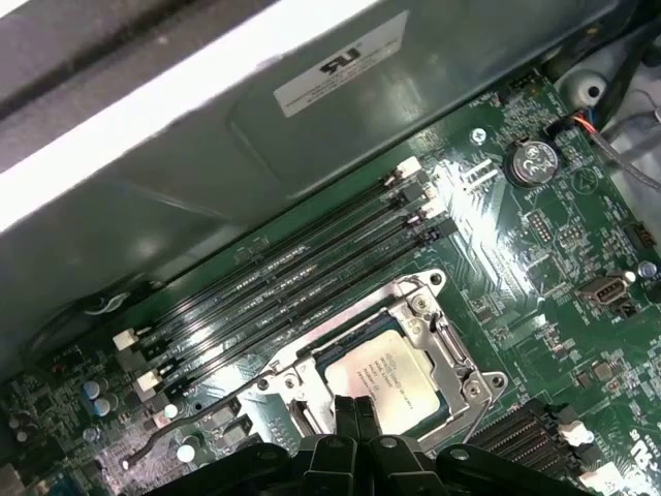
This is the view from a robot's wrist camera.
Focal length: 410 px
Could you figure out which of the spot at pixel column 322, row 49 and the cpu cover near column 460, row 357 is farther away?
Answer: the cpu cover near column 460, row 357
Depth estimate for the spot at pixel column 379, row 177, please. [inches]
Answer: around 7.5 in
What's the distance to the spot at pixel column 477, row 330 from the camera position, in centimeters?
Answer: around 19.0 cm
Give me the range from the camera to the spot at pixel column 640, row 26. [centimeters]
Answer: around 20.5 cm
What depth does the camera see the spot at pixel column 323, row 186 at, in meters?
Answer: around 0.190 m
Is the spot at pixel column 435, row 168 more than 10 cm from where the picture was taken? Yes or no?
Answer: yes
